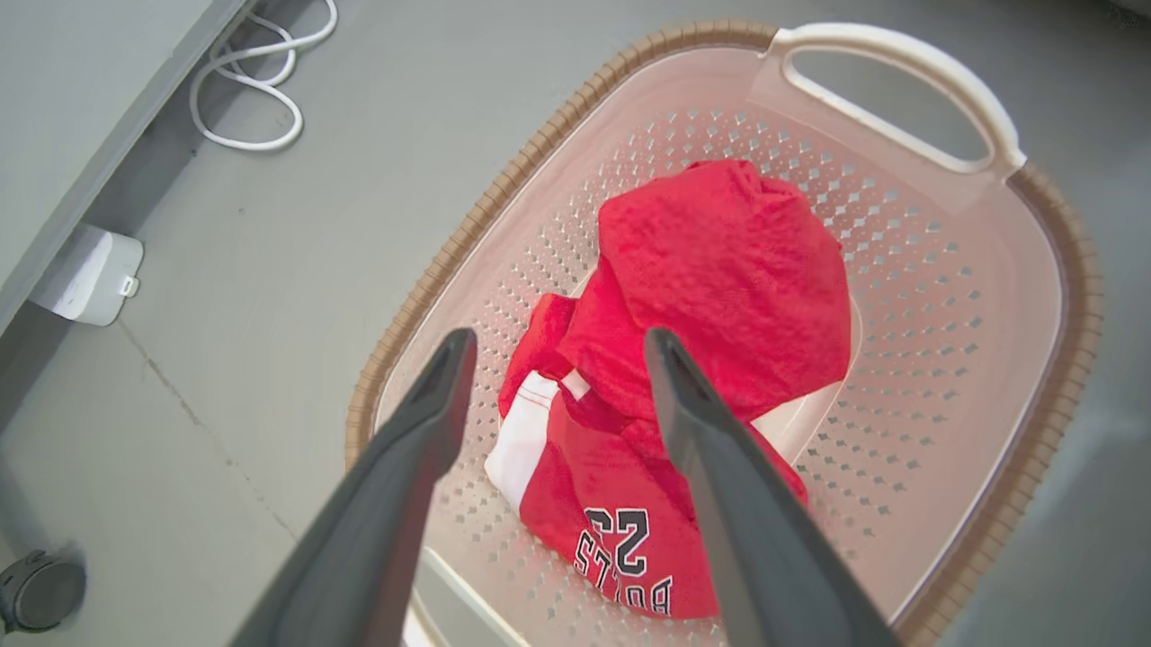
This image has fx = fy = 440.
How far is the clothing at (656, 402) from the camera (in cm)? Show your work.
Physical size ≈ 22.1 cm
Endpoints: (572, 561), (776, 180)
Size in pixels = √((776 - 572)² + (561 - 180)²) = 432 px
Distance from the camera = focal length × physical size / size in pixels = 440 × 22.1 / 432 = 22.5 cm
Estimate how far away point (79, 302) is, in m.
0.396
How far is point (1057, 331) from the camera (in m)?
0.158
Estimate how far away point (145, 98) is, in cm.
36.8
